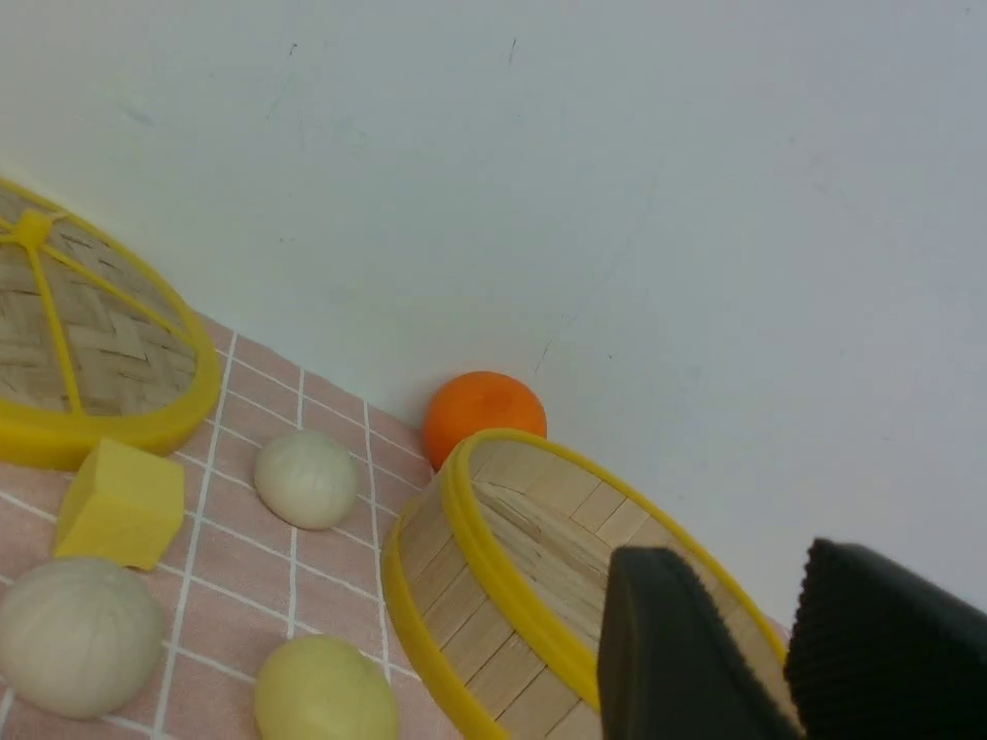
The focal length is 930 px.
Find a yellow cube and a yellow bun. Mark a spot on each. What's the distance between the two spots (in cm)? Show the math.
Yellow cube: at (120, 503), depth ≈ 34.1 cm
Yellow bun: at (325, 690), depth ≈ 33.1 cm
Difference in the image plane ≈ 10.0 cm
Depth difference = 34.1 - 33.1 = 1.0 cm
Total distance = √(difference in the image plane² + depth difference²) = √(10.0² + 1.0²) = 10.0 cm
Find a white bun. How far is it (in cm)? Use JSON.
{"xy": [76, 637], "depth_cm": 28.8}
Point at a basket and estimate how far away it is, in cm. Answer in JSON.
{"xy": [435, 587], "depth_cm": 42.8}
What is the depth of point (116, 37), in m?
0.504
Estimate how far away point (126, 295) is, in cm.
46.7
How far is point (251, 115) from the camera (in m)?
0.528
